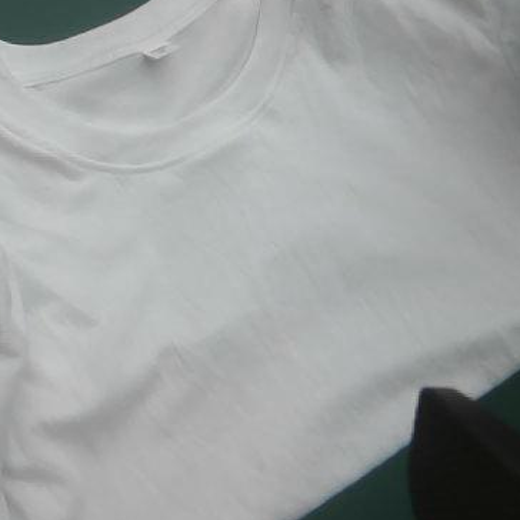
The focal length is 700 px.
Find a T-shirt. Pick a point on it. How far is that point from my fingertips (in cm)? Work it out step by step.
Where the fingertips would meet: at (186, 437), depth ~ 12.0 cm
T-shirt: at (177, 245), depth ~ 36.0 cm
Forward = object depth - fingertip depth = 36.0 - 12.0 = 24.0 cm
Right of the fingertips ~ -0.1 cm
Down from the fingertips ~ -3.5 cm
Total distance = sqrt(forward**2 + right**2 + down**2) = sqrt(24.0**2 + (-0.1)**2 + (-3.5)**2) = 24.3 cm
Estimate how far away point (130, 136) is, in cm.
36.4
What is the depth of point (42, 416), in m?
0.322
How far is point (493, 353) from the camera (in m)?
0.382
